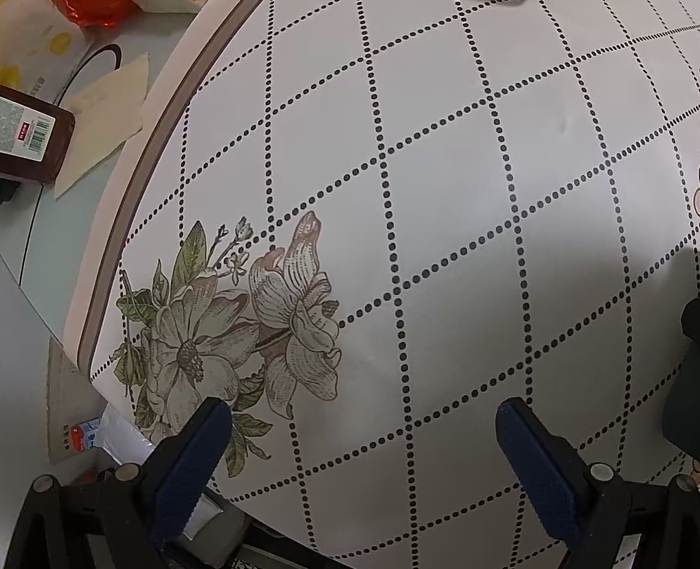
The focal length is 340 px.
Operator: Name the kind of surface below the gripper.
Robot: It is a pale, table-like surface with a printed covering.
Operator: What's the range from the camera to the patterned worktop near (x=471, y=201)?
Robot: roughly 0.143 m
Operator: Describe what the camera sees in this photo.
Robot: Two dark gripper fingers with blue pads reach over a pale surface patterned with dotted diamonds and a cluster of printed flowers. The surface has a brown and beige border, and beyond it on the left are a brown item with a barcode label, a piece of yellowish paper and other clutter. A dark object is partly visible at the right edge.
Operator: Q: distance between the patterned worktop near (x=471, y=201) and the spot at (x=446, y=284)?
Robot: roughly 0.039 m
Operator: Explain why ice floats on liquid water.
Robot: Ice is less dense than liquid water because its molecules spread into an open crystal structure when it freezes.
